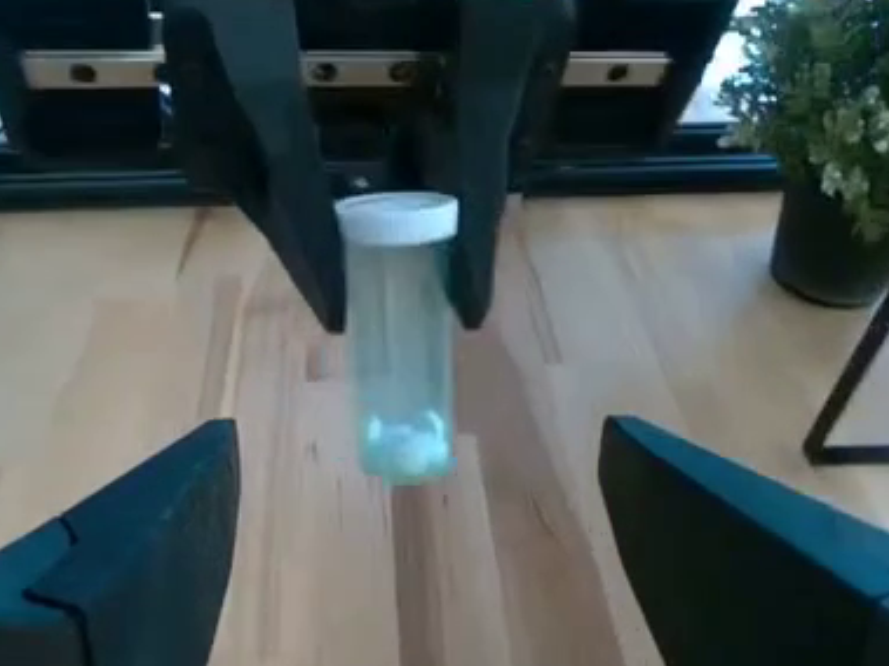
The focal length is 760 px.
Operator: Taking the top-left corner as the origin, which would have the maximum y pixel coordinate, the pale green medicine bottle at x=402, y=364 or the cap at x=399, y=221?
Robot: The pale green medicine bottle
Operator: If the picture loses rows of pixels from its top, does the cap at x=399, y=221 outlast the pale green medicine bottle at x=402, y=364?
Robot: No
